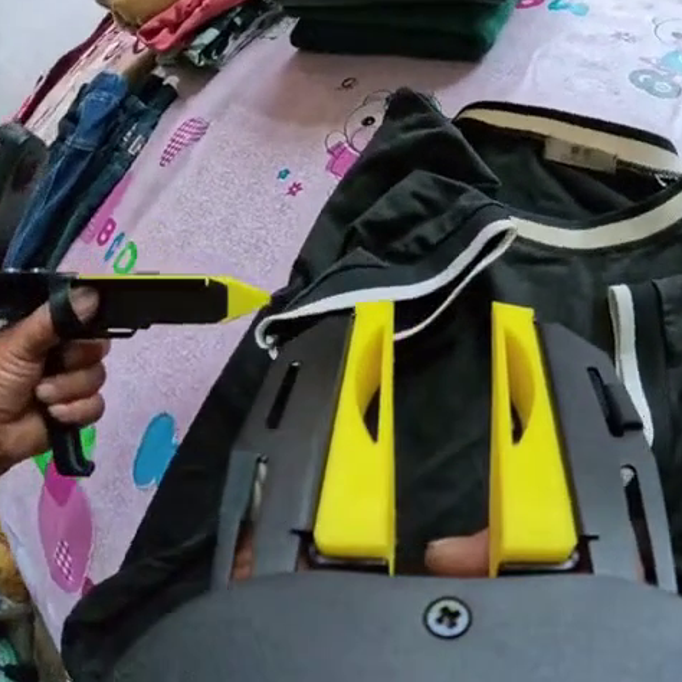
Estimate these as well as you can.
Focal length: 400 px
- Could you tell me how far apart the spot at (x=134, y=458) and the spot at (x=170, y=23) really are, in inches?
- 26.3 in
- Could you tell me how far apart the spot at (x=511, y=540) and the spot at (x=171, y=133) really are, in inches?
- 28.3 in
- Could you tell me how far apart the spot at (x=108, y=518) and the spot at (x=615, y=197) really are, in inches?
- 22.5 in
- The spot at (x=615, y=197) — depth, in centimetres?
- 24.8 cm
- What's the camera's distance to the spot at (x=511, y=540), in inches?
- 2.3 in
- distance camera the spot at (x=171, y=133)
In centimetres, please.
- 59.4 cm
